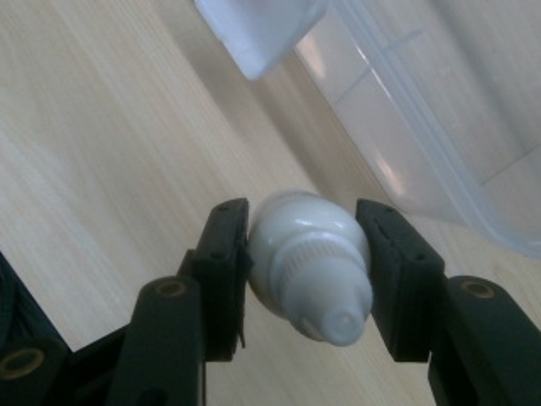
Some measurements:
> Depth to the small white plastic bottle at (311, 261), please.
75 mm
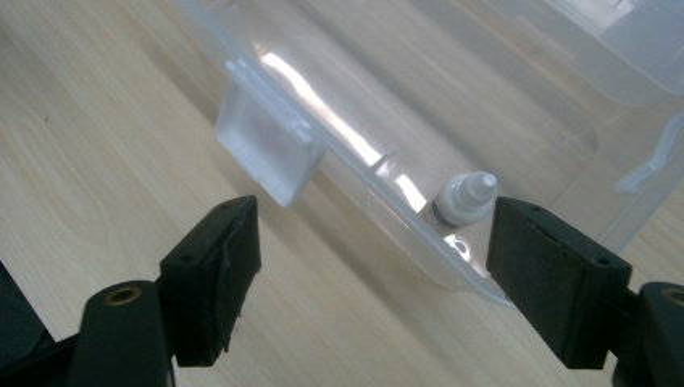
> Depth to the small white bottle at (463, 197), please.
189 mm
